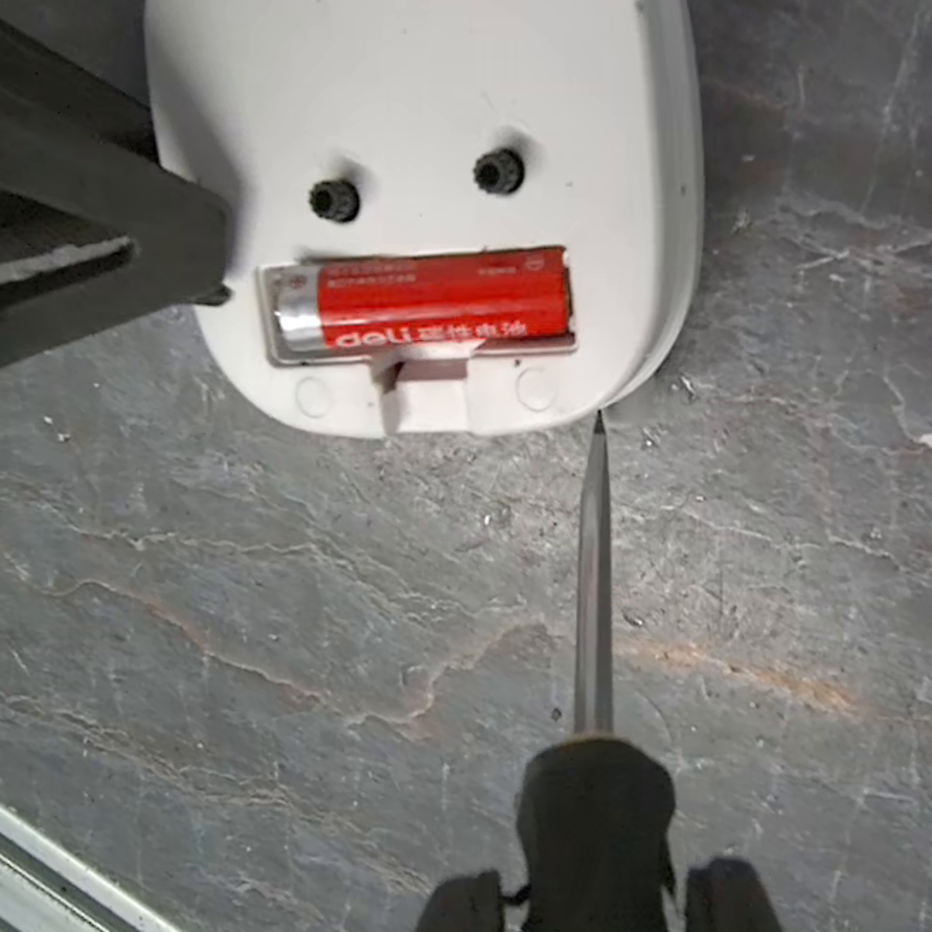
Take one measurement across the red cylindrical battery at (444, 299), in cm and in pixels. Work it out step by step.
Physical size ≈ 5.4 cm
Endpoints: (272, 315), (569, 289)
Size in the image = √((569 − 272)² + (315 − 289)²) = 298 px
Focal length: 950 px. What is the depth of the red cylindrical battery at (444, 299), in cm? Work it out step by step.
Distance = focal length × physical size / size in the image = 950 × 5.4 / 298 = 17.2 cm
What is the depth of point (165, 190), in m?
0.15
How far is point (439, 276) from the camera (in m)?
0.16
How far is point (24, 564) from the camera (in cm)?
25.1
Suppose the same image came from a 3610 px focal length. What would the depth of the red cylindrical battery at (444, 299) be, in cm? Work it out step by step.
Distance = focal length × physical size / size in the image = 3610 × 5.4 / 298 = 65.4 cm
